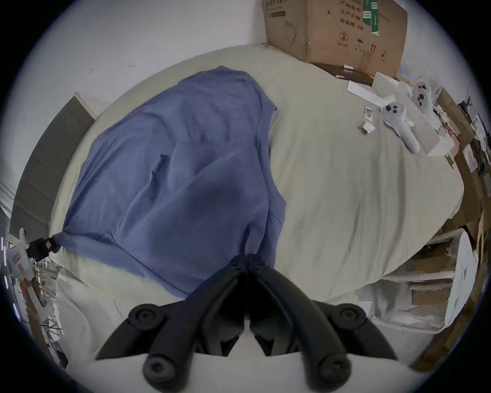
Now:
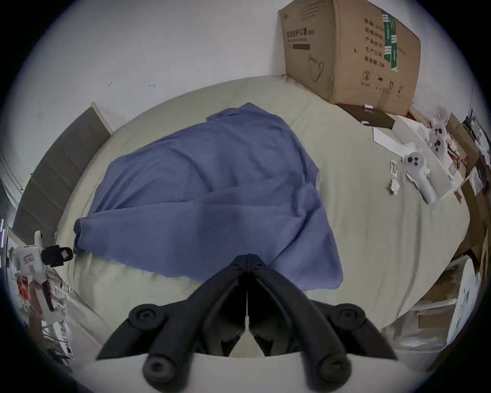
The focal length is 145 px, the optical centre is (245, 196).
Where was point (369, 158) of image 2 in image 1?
[339, 102]
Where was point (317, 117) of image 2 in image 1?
[287, 71]
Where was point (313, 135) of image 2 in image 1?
[277, 83]
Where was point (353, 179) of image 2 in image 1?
[316, 116]
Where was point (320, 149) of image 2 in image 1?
[282, 93]
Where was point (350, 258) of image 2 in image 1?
[310, 187]
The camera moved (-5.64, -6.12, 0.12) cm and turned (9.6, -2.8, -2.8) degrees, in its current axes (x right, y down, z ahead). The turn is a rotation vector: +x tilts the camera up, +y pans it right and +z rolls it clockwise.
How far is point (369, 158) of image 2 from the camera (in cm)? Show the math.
Match in image 1: (339, 102)
Lens distortion: too large to triangulate
Depth by eye: about 22.8 cm
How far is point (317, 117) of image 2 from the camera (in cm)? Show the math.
Match in image 1: (287, 71)
Lens distortion: too large to triangulate
Depth by eye: about 33.4 cm
